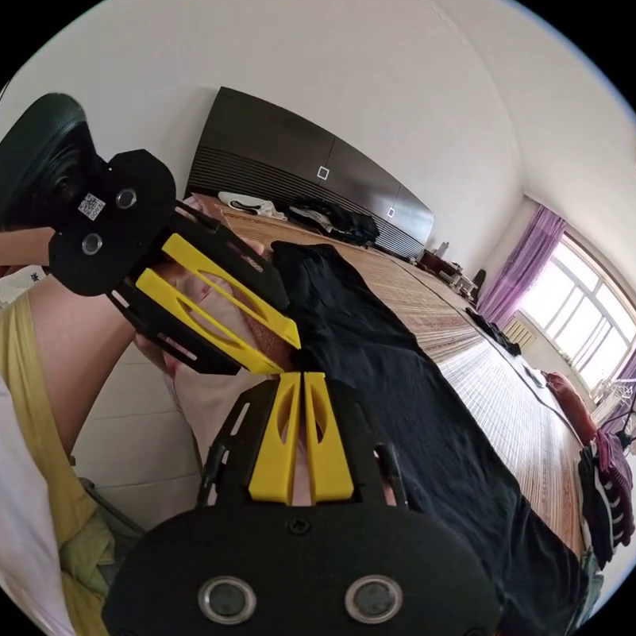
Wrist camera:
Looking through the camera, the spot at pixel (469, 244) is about 3039 mm away.
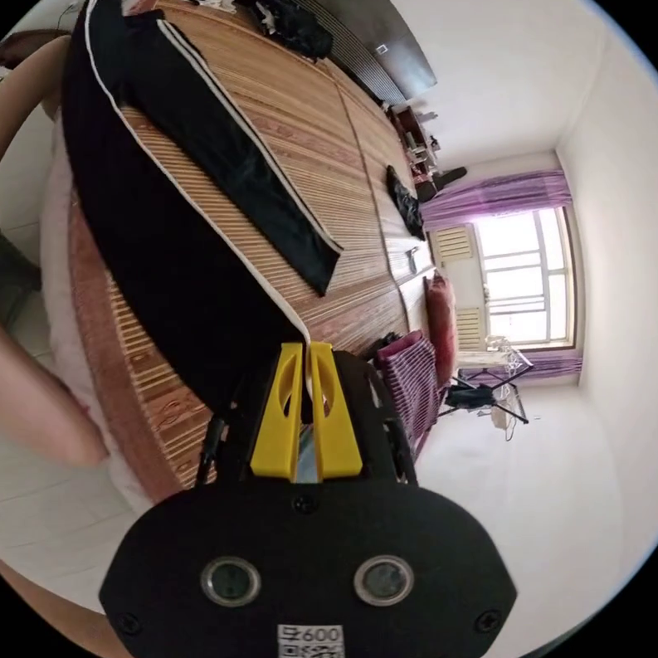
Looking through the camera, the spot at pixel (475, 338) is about 4241 mm away.
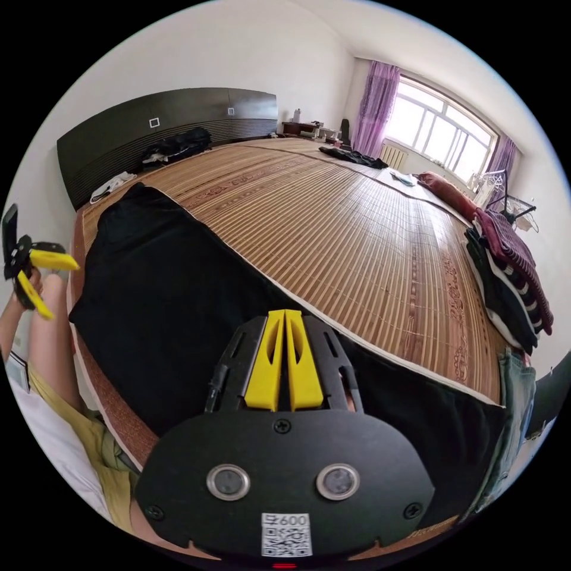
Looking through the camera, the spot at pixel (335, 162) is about 745 mm away.
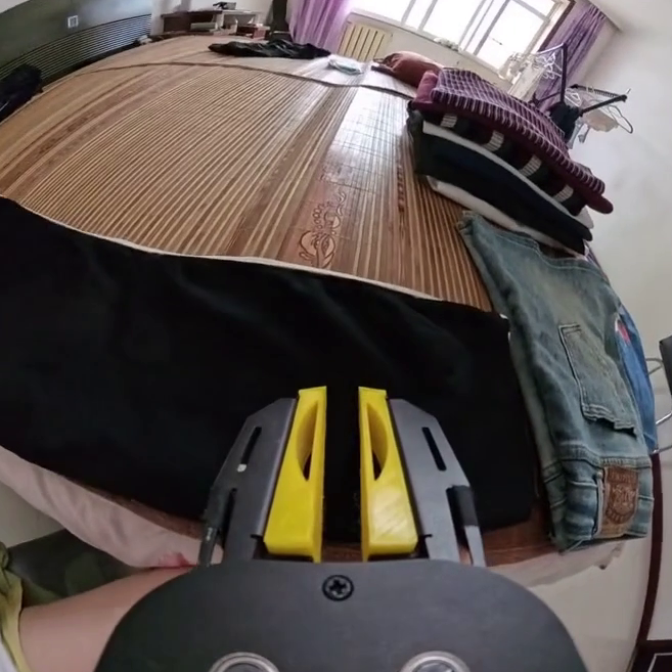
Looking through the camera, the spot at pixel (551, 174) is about 404 mm away.
